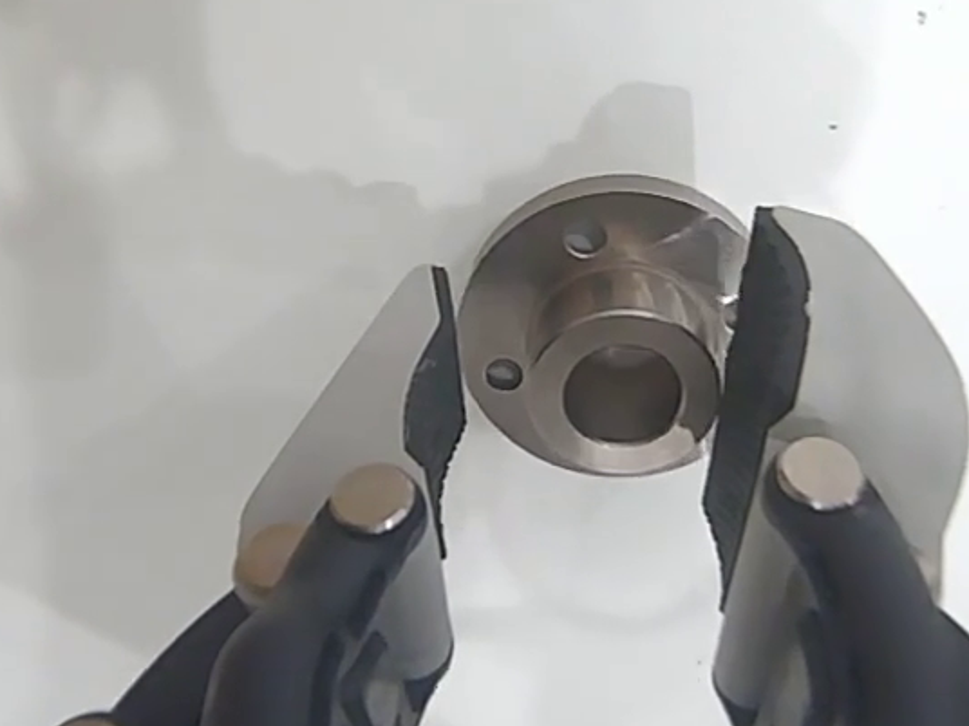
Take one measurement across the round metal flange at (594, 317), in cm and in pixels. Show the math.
Physical size ≈ 4.7 cm
Opposite edges: (570, 468), (618, 178)
Size in pixels = √((618 - 570)² + (468 - 178)²) = 294 px
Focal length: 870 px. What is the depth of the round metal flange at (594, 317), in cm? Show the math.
Depth = focal length × physical size / size in pixels = 870 × 4.7 / 294 = 13.9 cm
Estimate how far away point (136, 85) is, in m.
0.138
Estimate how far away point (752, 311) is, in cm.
11.7
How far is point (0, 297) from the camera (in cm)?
15.6
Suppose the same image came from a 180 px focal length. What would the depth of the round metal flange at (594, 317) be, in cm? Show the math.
Depth = focal length × physical size / size in pixels = 180 × 4.7 / 294 = 2.9 cm
